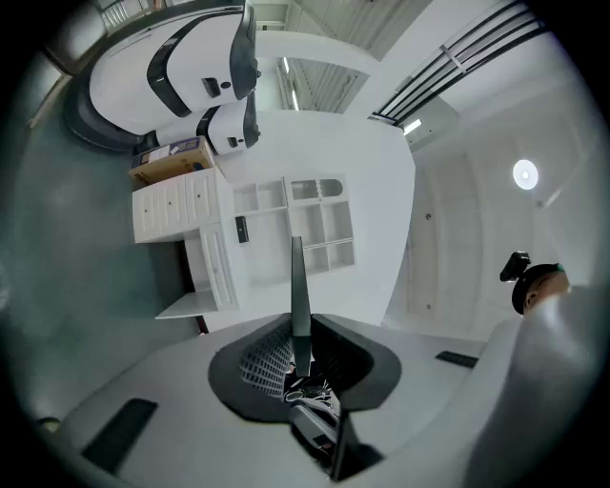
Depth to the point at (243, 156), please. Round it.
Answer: approx. 1.4 metres
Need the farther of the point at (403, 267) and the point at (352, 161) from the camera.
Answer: the point at (403, 267)
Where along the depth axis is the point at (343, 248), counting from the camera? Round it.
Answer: approx. 1.6 metres
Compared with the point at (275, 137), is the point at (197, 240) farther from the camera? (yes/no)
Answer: no
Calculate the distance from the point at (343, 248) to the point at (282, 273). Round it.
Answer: approx. 0.7 metres
